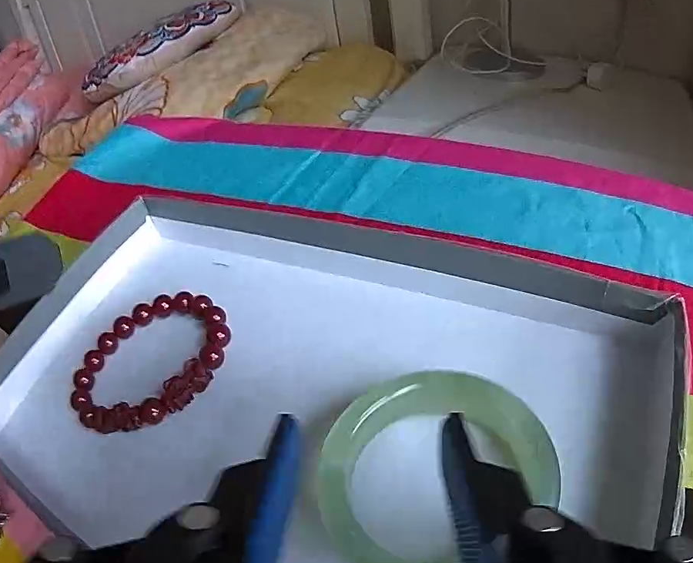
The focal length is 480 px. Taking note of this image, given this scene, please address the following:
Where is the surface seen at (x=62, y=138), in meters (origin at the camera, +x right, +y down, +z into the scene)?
(-0.625, -0.323, 0.879)

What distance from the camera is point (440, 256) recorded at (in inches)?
7.69

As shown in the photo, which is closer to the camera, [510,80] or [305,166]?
[305,166]

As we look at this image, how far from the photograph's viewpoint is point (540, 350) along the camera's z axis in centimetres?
17.8

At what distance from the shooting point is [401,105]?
694mm

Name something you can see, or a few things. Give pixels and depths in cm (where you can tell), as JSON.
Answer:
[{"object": "dark red bead bracelet", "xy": [92, 380]}, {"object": "pale green jade bangle", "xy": [530, 446]}, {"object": "white bedside table", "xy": [561, 119], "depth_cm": 60.4}]

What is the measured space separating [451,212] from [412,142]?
0.273 feet

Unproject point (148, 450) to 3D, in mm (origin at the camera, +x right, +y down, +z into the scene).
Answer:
(-82, 68, 174)

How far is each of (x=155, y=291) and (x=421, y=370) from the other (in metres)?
0.148

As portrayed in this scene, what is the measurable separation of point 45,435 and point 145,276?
10.5 centimetres

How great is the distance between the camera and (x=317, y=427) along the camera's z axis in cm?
17.2

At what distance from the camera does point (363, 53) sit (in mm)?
883

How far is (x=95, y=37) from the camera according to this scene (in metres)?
1.233

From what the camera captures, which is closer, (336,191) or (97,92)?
(336,191)

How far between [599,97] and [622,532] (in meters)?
0.718

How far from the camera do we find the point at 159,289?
24.3cm

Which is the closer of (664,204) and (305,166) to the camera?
(664,204)

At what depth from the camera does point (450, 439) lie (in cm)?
10.9
